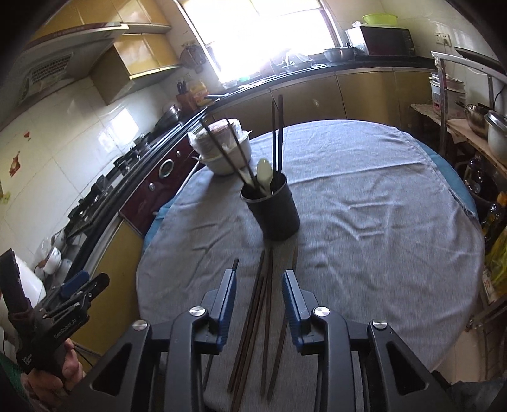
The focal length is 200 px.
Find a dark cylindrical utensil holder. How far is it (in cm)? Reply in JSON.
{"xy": [275, 213], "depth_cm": 31.1}
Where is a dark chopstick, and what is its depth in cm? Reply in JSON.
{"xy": [231, 385], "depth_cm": 20.5}
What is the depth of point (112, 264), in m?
0.45
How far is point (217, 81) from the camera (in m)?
1.41
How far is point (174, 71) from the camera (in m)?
1.27
